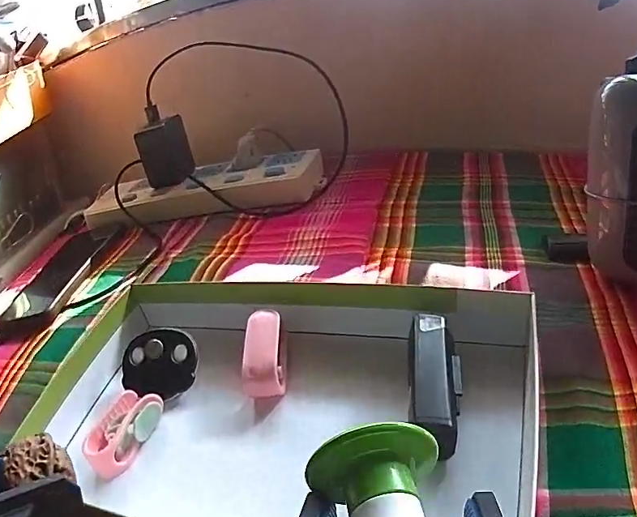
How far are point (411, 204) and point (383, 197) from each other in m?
0.030

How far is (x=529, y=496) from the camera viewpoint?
0.143 meters

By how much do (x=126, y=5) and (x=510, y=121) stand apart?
48.2cm

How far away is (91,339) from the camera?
27.1 cm

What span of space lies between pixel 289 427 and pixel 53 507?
0.398 feet

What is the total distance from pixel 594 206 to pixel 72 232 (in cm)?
53.7

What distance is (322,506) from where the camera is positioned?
10.2 centimetres

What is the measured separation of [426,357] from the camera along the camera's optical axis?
0.209 meters

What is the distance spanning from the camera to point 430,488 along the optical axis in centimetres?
18.2

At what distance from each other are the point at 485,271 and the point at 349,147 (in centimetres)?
27.8

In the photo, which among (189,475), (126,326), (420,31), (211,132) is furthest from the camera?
(211,132)

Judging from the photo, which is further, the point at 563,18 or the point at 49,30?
the point at 49,30

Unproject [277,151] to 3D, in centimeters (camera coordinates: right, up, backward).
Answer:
(-4.5, 11.6, -52.9)

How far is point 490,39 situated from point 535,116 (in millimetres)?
93

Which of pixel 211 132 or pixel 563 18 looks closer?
pixel 563 18

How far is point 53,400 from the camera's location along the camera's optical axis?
9.37 inches

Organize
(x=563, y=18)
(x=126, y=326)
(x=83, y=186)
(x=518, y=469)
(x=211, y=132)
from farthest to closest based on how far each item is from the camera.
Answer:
(x=83, y=186) > (x=211, y=132) > (x=563, y=18) > (x=126, y=326) > (x=518, y=469)

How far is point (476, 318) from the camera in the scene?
0.784 feet

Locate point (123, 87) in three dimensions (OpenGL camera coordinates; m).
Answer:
(-0.245, 0.223, -0.570)

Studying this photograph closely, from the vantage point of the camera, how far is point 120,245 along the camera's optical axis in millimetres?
470

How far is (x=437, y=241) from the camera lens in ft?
1.154

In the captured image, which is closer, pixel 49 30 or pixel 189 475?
pixel 189 475

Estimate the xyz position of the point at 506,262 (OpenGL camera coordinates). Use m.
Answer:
(0.123, 0.000, -0.313)
